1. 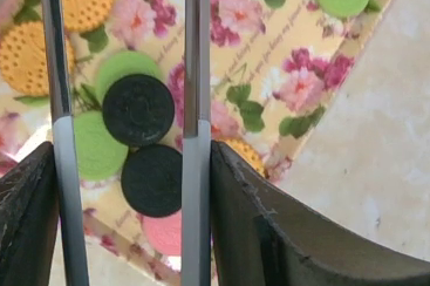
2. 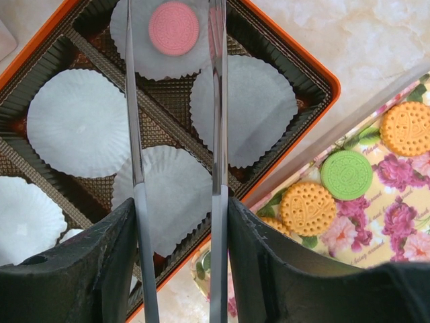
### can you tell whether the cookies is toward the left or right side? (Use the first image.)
left

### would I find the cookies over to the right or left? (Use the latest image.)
right

